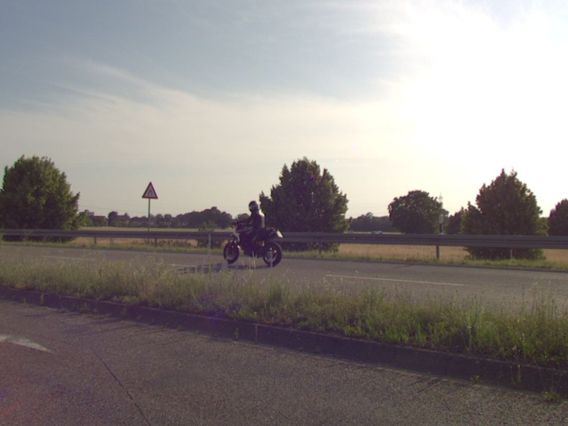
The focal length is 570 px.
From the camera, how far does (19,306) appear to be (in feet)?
30.9

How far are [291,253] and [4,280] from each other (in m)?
6.93

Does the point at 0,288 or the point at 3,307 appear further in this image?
the point at 0,288

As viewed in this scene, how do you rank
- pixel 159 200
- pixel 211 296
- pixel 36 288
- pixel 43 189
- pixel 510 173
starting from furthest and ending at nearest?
pixel 43 189 → pixel 510 173 → pixel 159 200 → pixel 36 288 → pixel 211 296

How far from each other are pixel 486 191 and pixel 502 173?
138cm

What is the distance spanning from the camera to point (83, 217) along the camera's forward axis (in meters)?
37.7

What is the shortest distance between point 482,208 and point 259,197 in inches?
492

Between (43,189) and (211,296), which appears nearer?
(211,296)

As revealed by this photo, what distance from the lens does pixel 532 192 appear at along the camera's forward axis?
108 ft

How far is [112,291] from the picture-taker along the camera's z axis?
910cm

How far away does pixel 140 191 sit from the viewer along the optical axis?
2456 centimetres

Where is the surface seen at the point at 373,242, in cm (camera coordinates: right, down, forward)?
(272, 86, 1766)

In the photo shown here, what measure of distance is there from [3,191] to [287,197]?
18.6 metres

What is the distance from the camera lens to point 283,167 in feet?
105

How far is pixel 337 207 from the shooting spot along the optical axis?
3059 cm

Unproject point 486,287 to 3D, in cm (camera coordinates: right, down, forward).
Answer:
(384, 137, 1109)

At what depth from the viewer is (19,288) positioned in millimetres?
10276

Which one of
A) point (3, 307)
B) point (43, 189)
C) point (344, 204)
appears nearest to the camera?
point (3, 307)

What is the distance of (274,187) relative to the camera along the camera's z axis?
108 ft

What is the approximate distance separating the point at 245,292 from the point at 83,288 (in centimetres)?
313

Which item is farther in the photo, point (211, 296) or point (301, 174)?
point (301, 174)

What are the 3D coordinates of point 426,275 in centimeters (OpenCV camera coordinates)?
(322, 138, 1322)

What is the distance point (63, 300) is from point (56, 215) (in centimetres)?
2861
